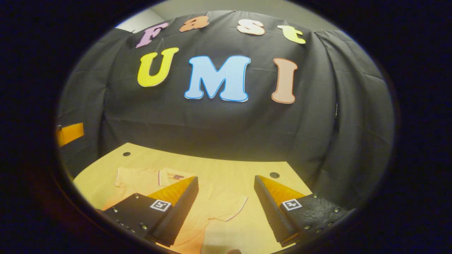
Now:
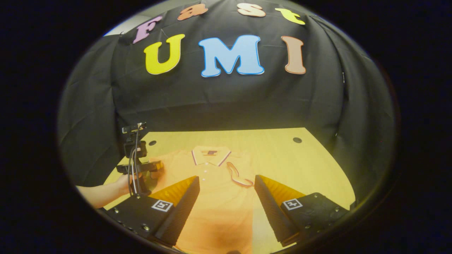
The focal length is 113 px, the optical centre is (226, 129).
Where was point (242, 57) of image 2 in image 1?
[227, 81]
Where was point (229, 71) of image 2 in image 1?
[211, 95]
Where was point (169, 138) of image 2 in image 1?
[142, 154]
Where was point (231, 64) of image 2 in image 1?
[215, 87]
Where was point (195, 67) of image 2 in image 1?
[180, 86]
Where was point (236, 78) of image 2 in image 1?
[218, 103]
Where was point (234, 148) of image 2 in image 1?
[201, 177]
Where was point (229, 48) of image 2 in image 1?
[217, 69]
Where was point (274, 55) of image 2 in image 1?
[261, 81]
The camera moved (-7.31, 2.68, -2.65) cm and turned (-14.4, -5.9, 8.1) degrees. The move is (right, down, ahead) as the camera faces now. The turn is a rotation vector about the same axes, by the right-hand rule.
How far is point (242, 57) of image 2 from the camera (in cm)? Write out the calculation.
Same point in image 1: (227, 81)
Lens distortion: too large to triangulate
Depth ≈ 48.3 cm
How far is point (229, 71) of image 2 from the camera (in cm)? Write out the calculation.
Same point in image 1: (211, 95)
Lens distortion: too large to triangulate
Depth ≈ 53.5 cm
